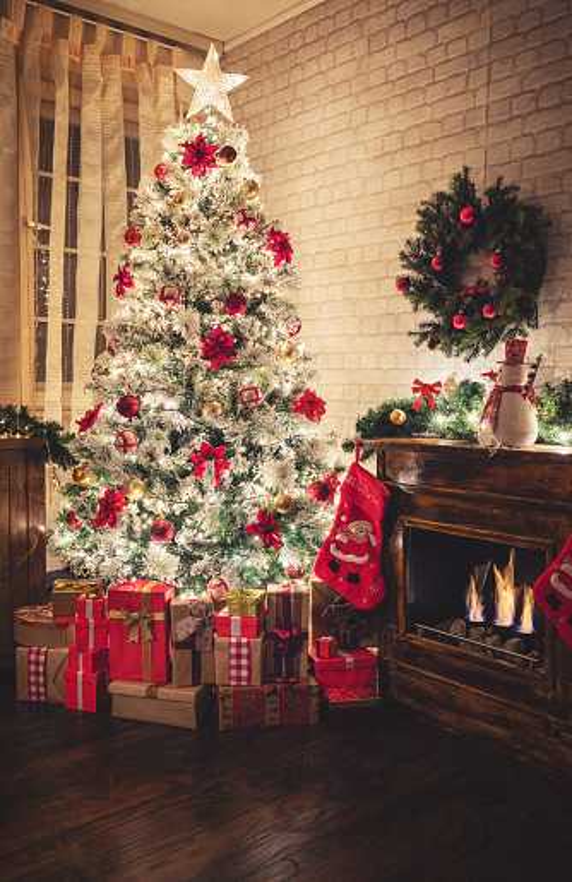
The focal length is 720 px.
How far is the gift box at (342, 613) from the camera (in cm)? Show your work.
Edge pixels: (313, 576), (313, 647)
Physical span: about 29.9 cm
Span in pixels = 647 - 576 = 71 px
Distance = focal length * physical span / span in pixels = 720 * 29.9 / 71 = 303.2 cm
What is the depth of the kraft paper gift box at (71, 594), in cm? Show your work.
Edge pixels: (51, 595), (104, 595)
Physical span: about 22.1 cm
Span in pixels = 104 - 51 = 53 px
Distance = focal length * physical span / span in pixels = 720 * 22.1 / 53 = 300.2 cm
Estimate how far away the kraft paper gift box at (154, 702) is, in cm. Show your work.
Edge pixels: (110, 702), (210, 709)
Physical span: about 38.4 cm
Span in pixels = sqrt((210 - 110)^2 + (709 - 702)^2) = 100 px
Distance = focal length * physical span / span in pixels = 720 * 38.4 / 100 = 276.5 cm
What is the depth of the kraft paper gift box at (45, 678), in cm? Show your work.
Edge pixels: (42, 648), (42, 702)
Physical span: about 22.2 cm
Span in pixels = 702 - 648 = 54 px
Distance = focal length * physical span / span in pixels = 720 * 22.2 / 54 = 296.0 cm
